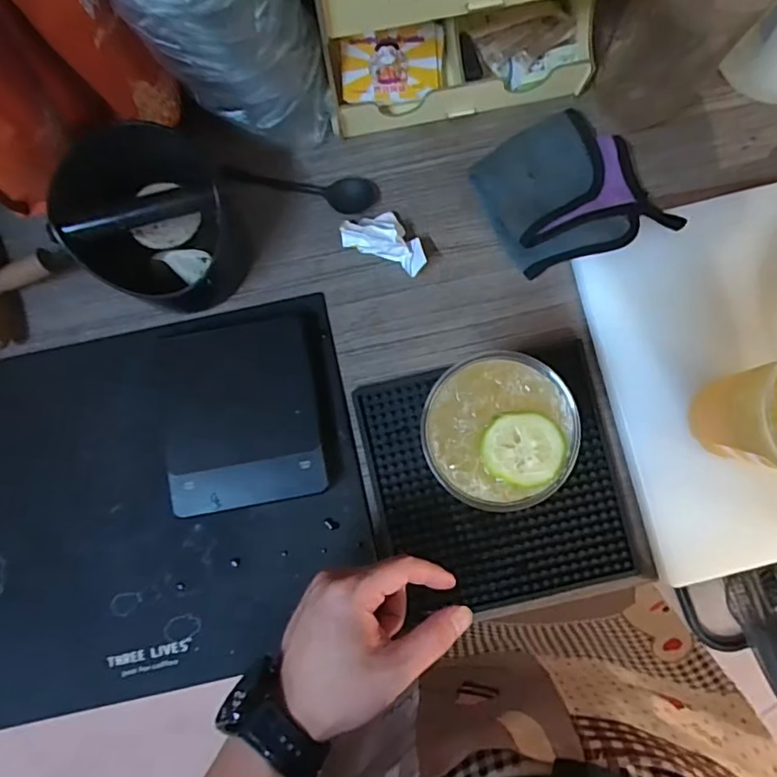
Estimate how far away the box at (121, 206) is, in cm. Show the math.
Edge pixels: (48, 224), (242, 224)
Real size ≈ 15.2 cm
Size in pixels = 242 - 48 = 194 px
Focal length ≈ 550 px
Depth = focal length · real size / size in pixels = 550 · 15.2 / 194 = 43.1 cm
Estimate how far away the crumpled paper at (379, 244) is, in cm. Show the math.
Edge pixels: (341, 224), (427, 263)
Real size ≈ 7.9 cm
Size in pixels = √((427 - 341)² + (263 - 224)²) = 94 px
Depth = focal length · real size / size in pixels = 550 · 7.9 / 94 = 46.2 cm
